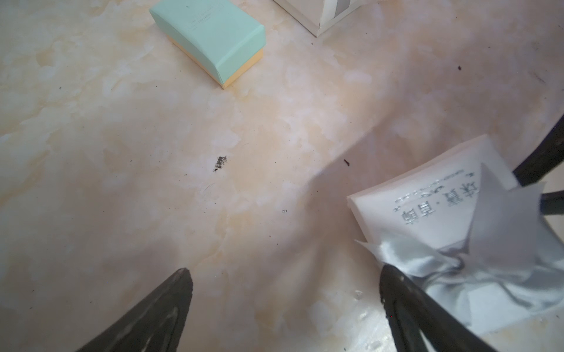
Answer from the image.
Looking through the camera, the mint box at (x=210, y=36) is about 0.148 metres away.
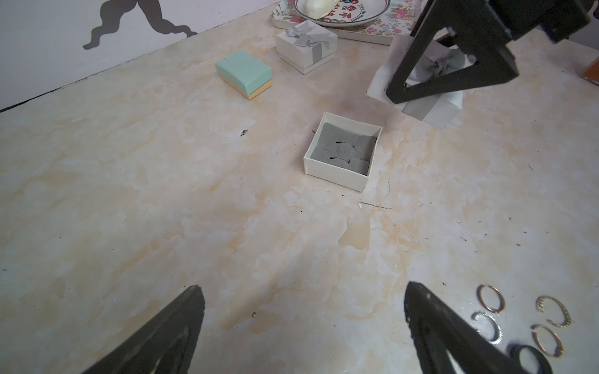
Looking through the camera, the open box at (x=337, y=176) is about 0.239 metres away.
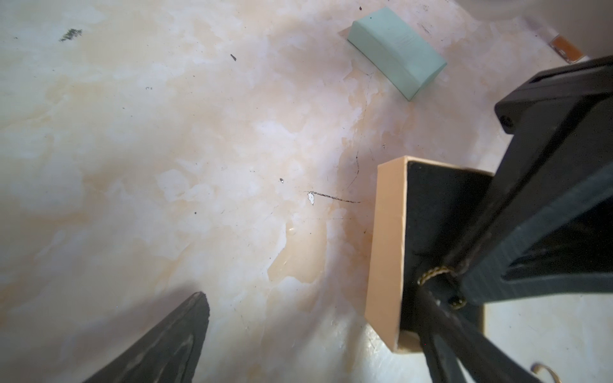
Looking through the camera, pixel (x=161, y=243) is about 0.107 metres away.
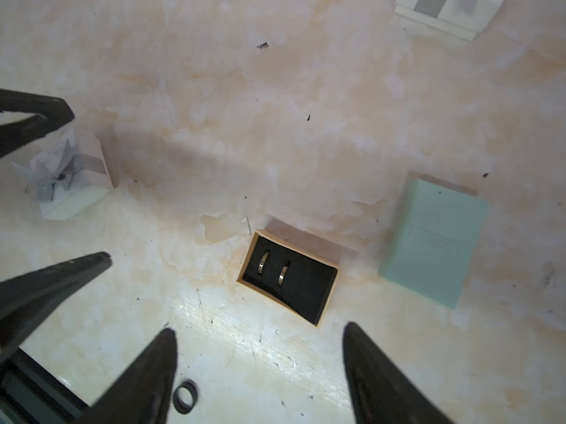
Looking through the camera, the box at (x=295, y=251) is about 0.209 metres away.
